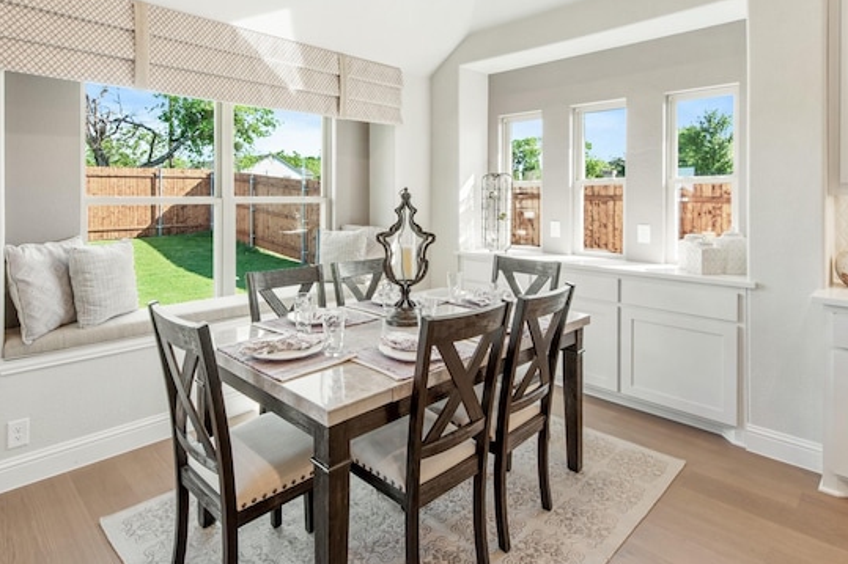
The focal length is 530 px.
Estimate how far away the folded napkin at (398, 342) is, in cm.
202.5
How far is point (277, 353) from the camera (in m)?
1.914
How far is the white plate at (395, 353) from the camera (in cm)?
193.9
